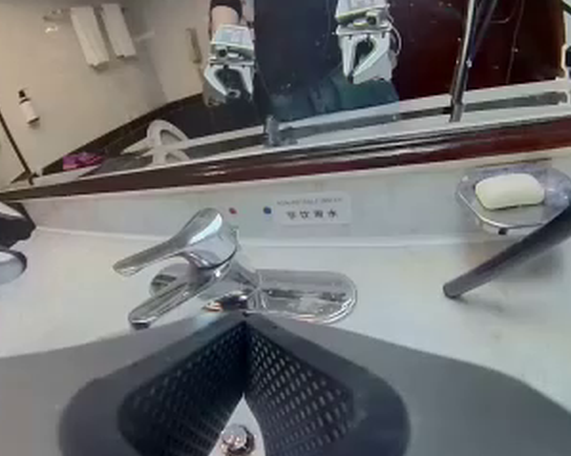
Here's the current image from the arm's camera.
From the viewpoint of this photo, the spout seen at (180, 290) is 26.1 cm away.
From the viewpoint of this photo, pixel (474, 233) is 30.5 cm away.
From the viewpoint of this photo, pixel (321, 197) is 33.6 cm away.
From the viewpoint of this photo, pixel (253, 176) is 33.9 cm away.
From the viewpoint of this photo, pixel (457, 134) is 25.1 cm away.
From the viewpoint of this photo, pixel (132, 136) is 155.6 cm away.
